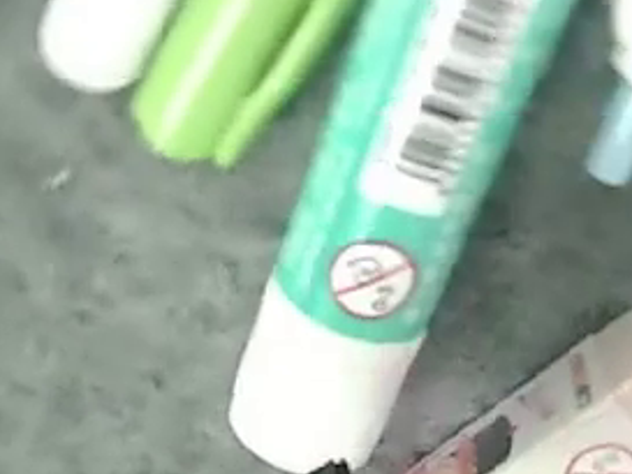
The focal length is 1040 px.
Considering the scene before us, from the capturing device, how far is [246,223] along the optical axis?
0.437 ft

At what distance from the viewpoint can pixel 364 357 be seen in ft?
0.40

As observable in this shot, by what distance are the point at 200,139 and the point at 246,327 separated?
0.03 meters

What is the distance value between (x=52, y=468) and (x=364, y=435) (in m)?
0.05

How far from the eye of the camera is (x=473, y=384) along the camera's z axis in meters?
0.14

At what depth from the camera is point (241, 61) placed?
0.374 feet

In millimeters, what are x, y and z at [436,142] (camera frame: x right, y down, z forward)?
(12, -10, 109)

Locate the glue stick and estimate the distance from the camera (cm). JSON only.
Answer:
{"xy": [436, 109], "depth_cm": 10.7}

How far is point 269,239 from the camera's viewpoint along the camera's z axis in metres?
0.13

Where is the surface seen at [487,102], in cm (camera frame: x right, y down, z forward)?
(1.7, -1.4, 10.6)

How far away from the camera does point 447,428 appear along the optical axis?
0.14 m

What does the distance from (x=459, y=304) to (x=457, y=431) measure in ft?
0.07

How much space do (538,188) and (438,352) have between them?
0.03 meters

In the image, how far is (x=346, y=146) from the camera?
11.3 cm

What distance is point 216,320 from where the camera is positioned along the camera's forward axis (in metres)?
0.14

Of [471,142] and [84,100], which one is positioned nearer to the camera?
[471,142]
